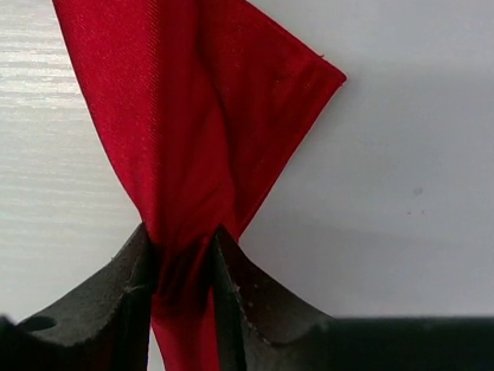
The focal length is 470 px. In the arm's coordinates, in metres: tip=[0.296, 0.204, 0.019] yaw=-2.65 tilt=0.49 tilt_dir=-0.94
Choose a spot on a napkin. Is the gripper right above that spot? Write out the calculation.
Napkin: pixel (165, 102)
Spot straight below the gripper: (180, 237)
Gap right in the image ≈ -0.003 m
Gap up in the image ≈ 0.045 m
Image right, in the arm's axes = (cos(yaw), sin(yaw)) = (cos(-2.65), sin(-2.65)) = (-0.882, -0.472)
Image up, in the arm's axes = (-sin(yaw), cos(yaw)) = (0.472, -0.882)
Move = gap right × image right + gap up × image up = -0.003 × (-0.882, -0.472) + 0.045 × (0.472, -0.882) = (0.024, -0.038) m
Goal = tip + move = (0.296, 0.204) + (0.024, -0.038) = (0.320, 0.166) m
Length of the move = √(0.024² + (-0.038)²) = 0.045 m
Lined up (within 0.02 m)? 0.045 ≥ 0.02, so no
